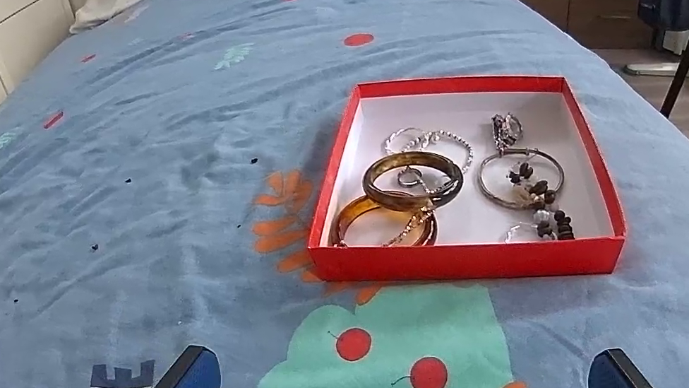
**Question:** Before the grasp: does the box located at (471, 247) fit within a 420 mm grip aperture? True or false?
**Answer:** true

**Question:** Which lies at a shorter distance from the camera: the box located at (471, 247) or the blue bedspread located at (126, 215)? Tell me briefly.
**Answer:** It's the box.

